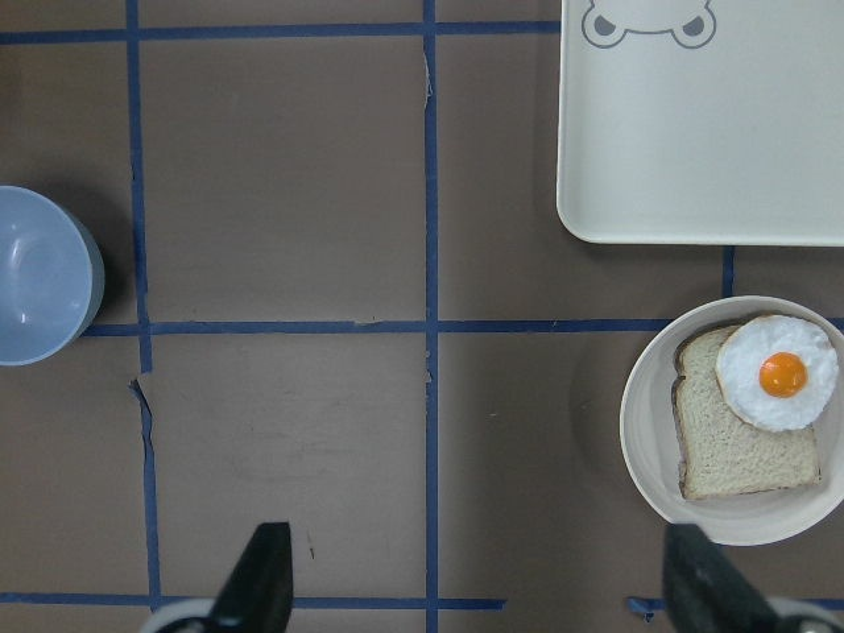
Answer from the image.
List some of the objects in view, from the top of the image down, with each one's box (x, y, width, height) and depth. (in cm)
1. white tray: [558, 0, 286, 245], 48.3 cm
2. light blue bowl: [0, 186, 104, 179], 49.8 cm
3. white plate: [620, 297, 224, 249], 49.6 cm
4. fried egg: [716, 315, 123, 116], 46.8 cm
5. bread slice: [673, 324, 147, 176], 48.4 cm

